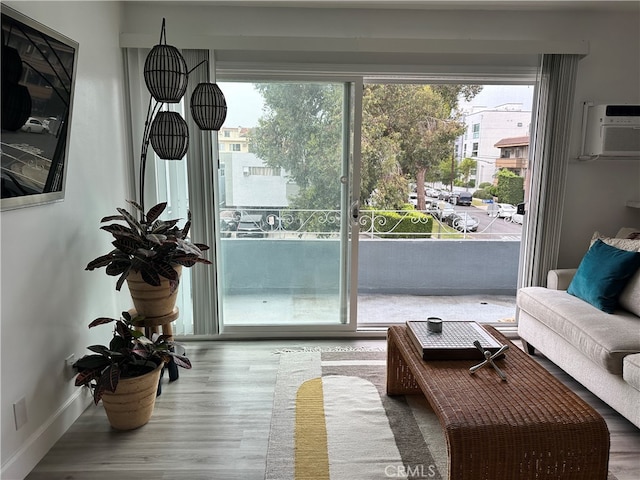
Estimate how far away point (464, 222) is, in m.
5.180
